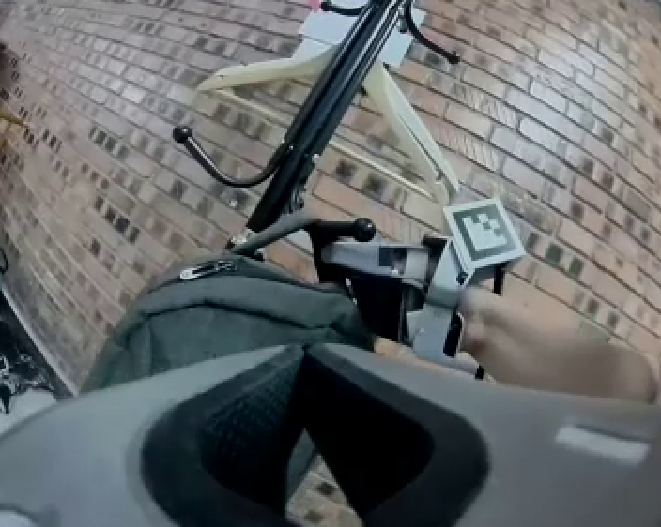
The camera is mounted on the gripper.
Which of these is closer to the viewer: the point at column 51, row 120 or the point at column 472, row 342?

The point at column 472, row 342.

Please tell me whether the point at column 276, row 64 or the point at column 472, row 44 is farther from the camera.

The point at column 472, row 44.

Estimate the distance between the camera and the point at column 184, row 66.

65.0 centimeters.

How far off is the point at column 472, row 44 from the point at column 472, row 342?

74.1 centimeters.

